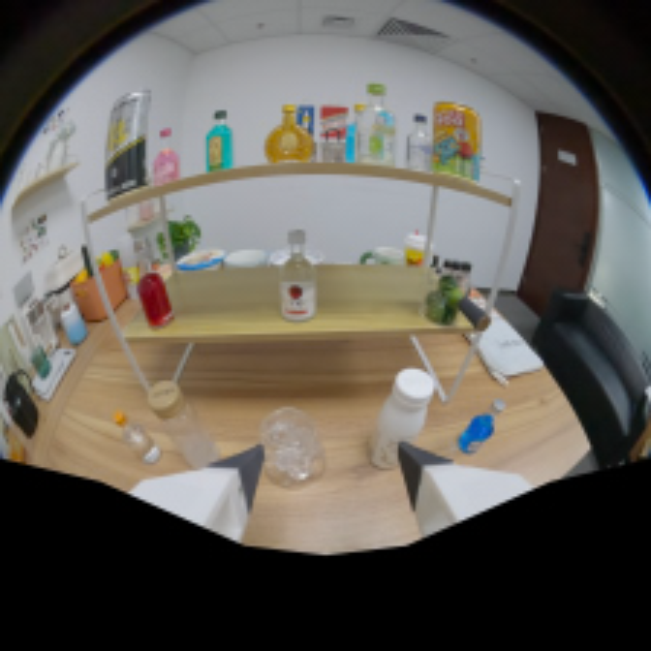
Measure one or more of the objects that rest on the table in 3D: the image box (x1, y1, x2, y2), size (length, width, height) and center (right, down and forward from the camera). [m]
1. white bottle: [369, 369, 436, 468], [0.045, 0.043, 0.150], [0.080, 0.121, 0.259] m
2. clear glass cup: [262, 407, 326, 488], [0.078, 0.070, 0.068], [-0.038, 0.154, 0.279] m
3. small blue bottle: [459, 398, 506, 453], [0.037, 0.030, 0.102], [0.212, 0.141, 0.277] m

